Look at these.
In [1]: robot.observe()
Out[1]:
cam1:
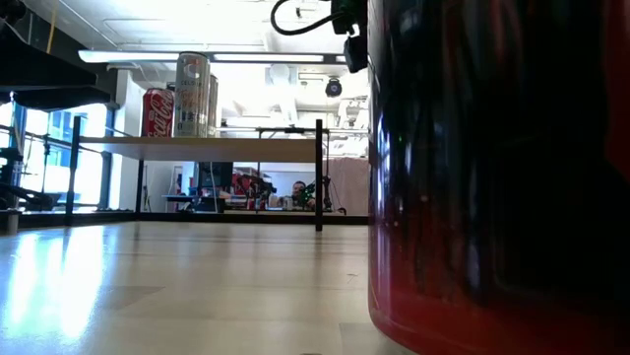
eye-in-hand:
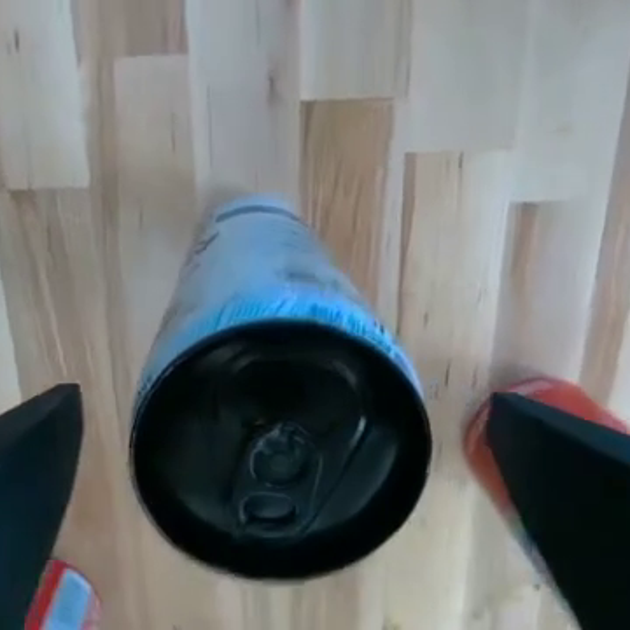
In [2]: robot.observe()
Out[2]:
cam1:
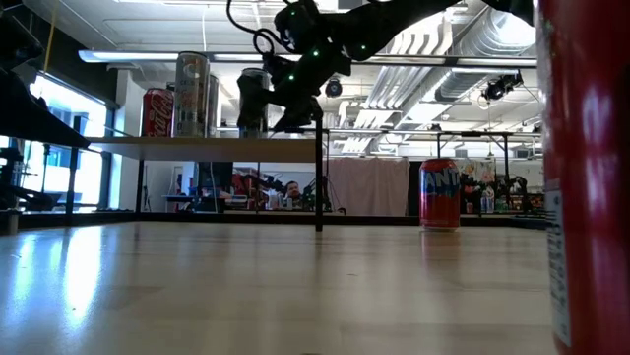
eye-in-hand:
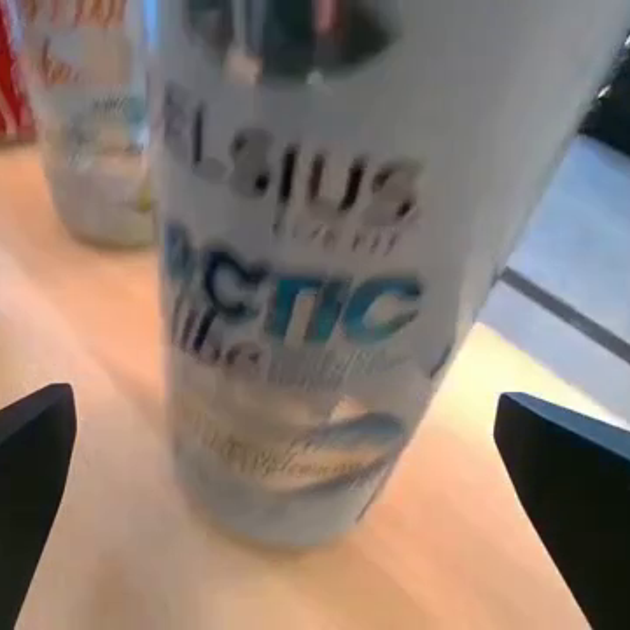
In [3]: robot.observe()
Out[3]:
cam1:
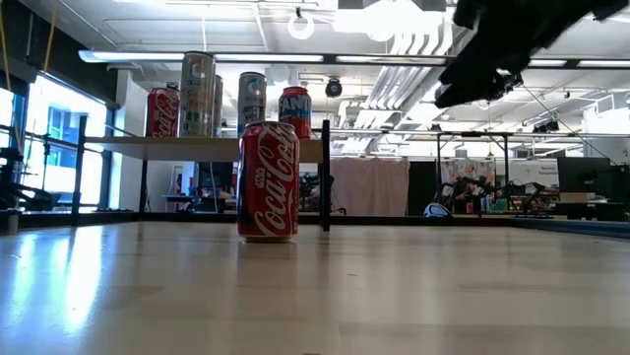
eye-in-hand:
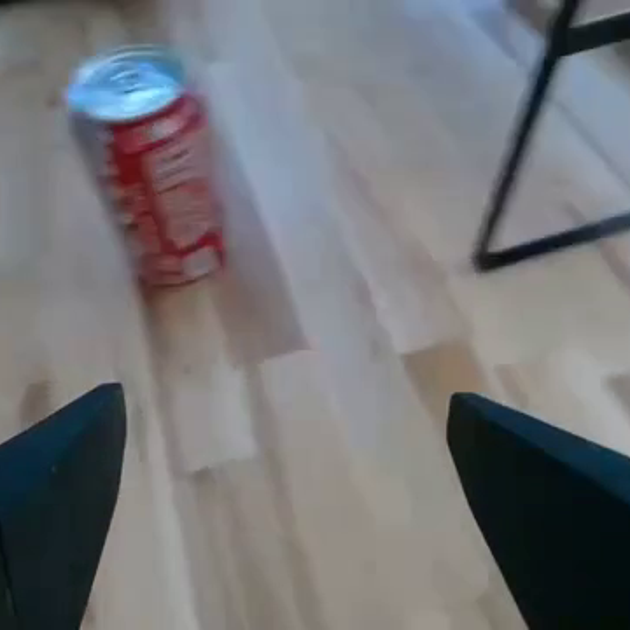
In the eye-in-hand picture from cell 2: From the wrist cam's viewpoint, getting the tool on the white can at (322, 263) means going up.
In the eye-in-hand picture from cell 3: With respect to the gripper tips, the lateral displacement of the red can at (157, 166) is 0.05 metres left.
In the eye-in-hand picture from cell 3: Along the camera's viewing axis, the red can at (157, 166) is 0.26 metres out.
